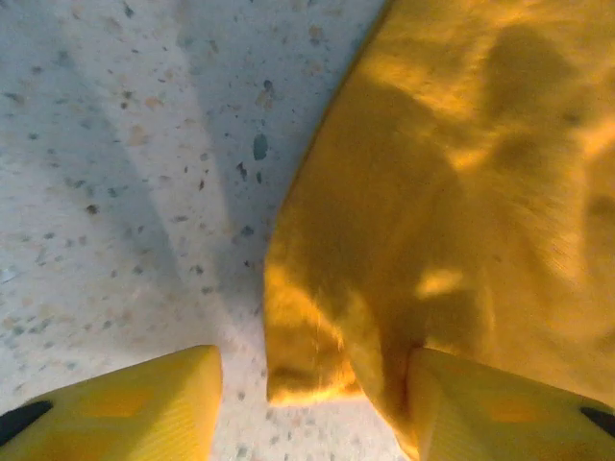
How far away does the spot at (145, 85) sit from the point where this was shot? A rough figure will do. 76 millimetres.
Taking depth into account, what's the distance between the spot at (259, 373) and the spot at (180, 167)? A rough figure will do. 58 millimetres.
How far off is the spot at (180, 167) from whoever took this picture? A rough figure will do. 81 millimetres.
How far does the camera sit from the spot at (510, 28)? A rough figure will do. 73 millimetres.
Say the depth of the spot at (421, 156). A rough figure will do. 80 millimetres.
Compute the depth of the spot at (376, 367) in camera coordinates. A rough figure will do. 87 millimetres.
